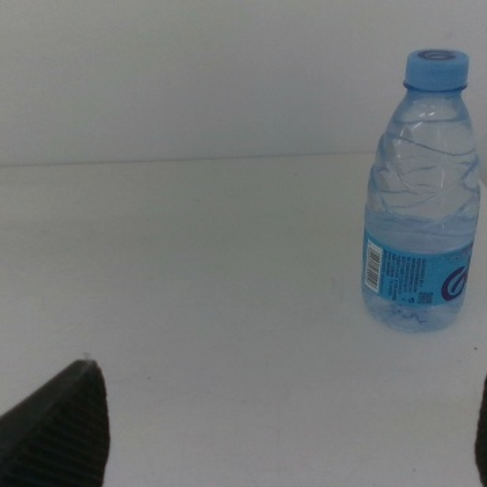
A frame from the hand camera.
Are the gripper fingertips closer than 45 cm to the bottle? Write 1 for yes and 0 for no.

1

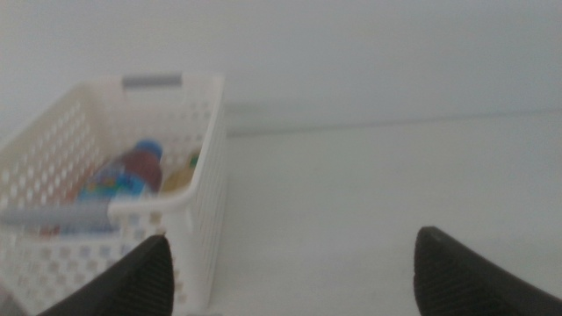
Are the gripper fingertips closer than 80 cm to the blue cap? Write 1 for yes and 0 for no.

1

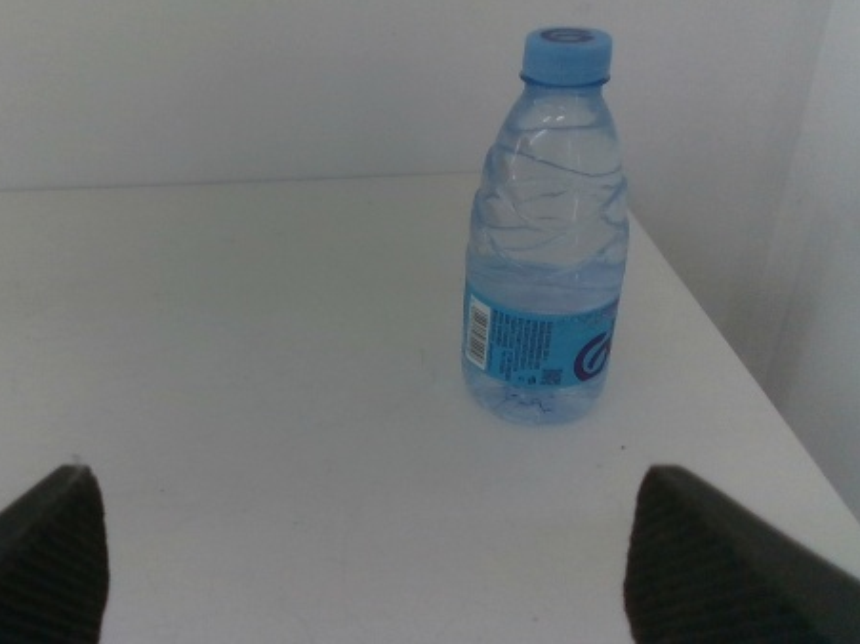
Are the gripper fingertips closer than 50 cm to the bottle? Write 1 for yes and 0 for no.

1

